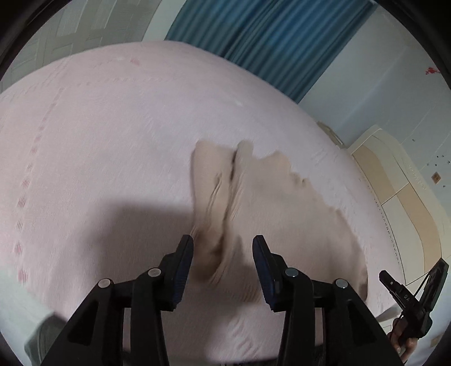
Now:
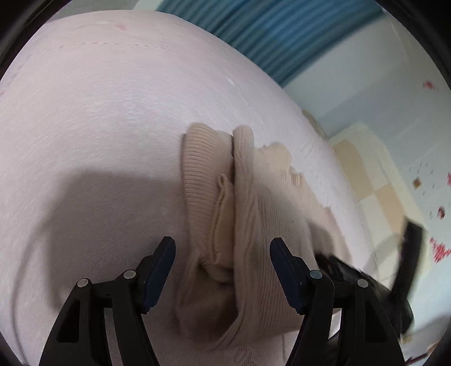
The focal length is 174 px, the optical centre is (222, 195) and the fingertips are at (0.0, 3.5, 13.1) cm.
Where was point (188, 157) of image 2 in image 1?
[195, 168]
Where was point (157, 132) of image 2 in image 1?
[173, 151]
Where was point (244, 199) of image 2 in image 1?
[236, 202]
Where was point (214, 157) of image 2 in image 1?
[214, 167]
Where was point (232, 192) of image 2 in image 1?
[229, 197]
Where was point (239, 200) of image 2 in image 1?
[233, 203]
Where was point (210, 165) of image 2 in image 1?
[210, 174]
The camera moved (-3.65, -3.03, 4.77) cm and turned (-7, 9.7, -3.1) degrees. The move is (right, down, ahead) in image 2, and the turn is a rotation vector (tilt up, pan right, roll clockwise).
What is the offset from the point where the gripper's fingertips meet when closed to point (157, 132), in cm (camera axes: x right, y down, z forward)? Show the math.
In image 1: (173, 151)
Lens distortion: too large to triangulate
Depth by eye ≈ 17.1 cm
Right of the camera ≈ -7.1 cm
Down from the camera ≈ -6.9 cm
From the fingertips = (right, down, depth) - fingertips = (-7.1, -6.9, 17.1) - (0.0, 3.5, 13.1) = (-7.1, -10.4, 4.0) cm
Between the fingers? no
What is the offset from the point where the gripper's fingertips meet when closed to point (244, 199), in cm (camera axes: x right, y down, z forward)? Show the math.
In image 1: (236, 202)
Lens distortion: small
Corrected for the turn = (236, 202) rotated by (7, -9.7, 3.1) degrees = (207, 181)
Shift in x = 207 - 244 = -37 px
Pixels from centre = 207 - 222 = -15 px
Depth = (focal length × move right - pixels from centre × move ahead) / shift = (174 × (-3.65) - (-15) × 4.77) / (-37) = (-635.1 - (-71.55)) / (-37) = -563.55 / (-37) = 15.2 cm
Right of the camera = (x - centre x) × depth / focal length = (244 - 222) × 15.2 / 174 = 1.9 cm
Down from the camera = (y - centre y) × depth / focal length = (199 - 195) × 15.2 / 174 = 0.3 cm
From the fingertips = (right, down, depth) - fingertips = (1.9, 0.3, 15.2) - (0.0, 3.5, 13.1) = (1.9, -3.2, 2.1) cm
Between the fingers? no
